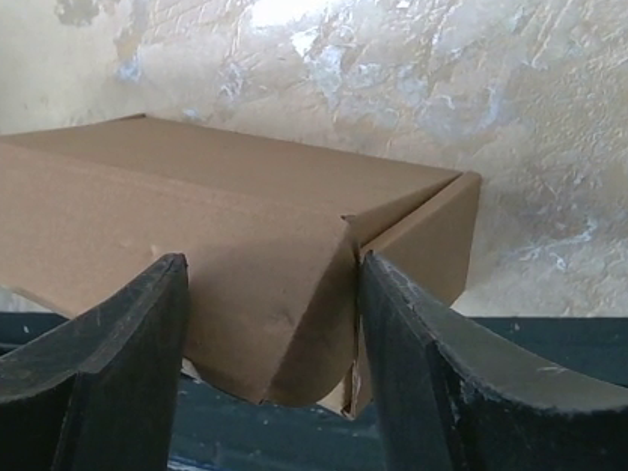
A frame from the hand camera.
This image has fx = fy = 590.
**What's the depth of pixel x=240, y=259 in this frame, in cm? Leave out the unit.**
14.9

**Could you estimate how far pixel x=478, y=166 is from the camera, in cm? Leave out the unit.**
21.9

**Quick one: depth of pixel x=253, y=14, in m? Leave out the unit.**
0.248

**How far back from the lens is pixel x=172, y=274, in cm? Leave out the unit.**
12.6

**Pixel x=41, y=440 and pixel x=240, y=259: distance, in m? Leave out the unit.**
0.093

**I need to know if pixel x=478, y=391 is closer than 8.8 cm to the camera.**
yes

